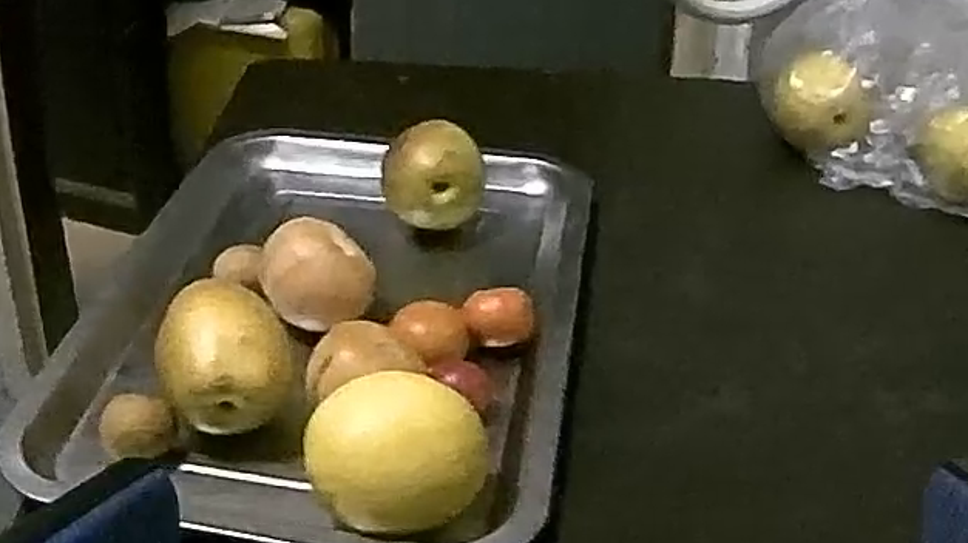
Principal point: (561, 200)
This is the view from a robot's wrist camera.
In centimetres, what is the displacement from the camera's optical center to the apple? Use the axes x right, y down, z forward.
(-5.7, -0.5, 55.6)
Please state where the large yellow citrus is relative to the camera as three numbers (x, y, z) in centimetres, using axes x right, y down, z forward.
(-5.1, 8.8, 37.0)
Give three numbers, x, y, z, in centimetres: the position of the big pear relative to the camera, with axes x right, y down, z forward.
(-11.9, 6.2, 40.5)
